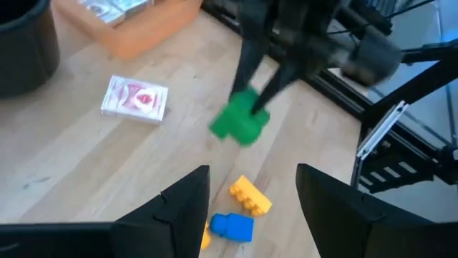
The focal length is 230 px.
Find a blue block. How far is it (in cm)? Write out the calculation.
Pixel: (230, 227)
Opposite edges: (210, 222), (253, 231)
Size in the image = √((253 − 210)² + (231 − 222)²) = 44 px
Physical size ≈ 6.2 cm
Distance from the camera = focal length × physical size / size in the image = 230 × 6.2 / 44 = 32.4 cm
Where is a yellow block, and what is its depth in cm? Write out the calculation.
Pixel: (250, 195)
Opposite edges: (234, 182), (265, 212)
Size in the image = √((265 − 234)² + (212 − 182)²) = 43 px
Physical size ≈ 6.5 cm
Distance from the camera = focal length × physical size / size in the image = 230 × 6.5 / 43 = 34.8 cm
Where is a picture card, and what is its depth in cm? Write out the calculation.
Pixel: (134, 99)
Opposite edges: (105, 94), (165, 105)
Size in the image = √((165 − 105)² + (105 − 94)²) = 61 px
Physical size ≈ 9.3 cm
Distance from the camera = focal length × physical size / size in the image = 230 × 9.3 / 61 = 35.1 cm
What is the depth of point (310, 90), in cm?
56.7
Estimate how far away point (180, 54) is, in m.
0.472
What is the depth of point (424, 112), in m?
2.411
